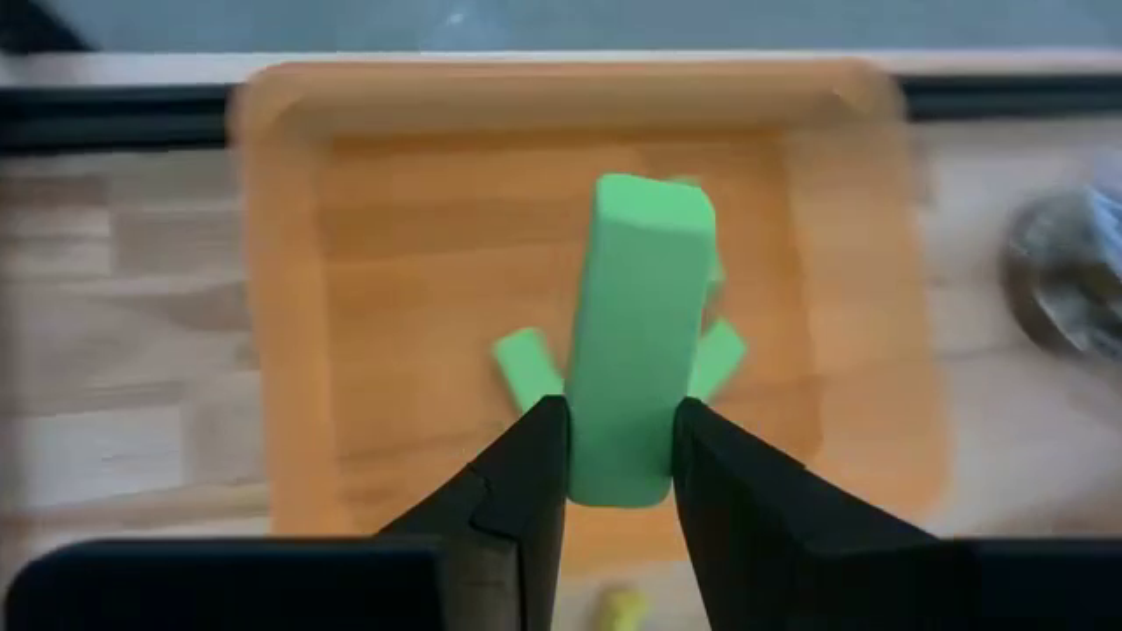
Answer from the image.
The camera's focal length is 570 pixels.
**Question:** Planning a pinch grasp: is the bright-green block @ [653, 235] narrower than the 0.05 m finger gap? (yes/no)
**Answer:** yes

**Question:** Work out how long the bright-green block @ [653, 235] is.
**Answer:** 0.060 m

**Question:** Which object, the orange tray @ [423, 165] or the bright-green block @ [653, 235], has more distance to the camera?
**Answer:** the orange tray

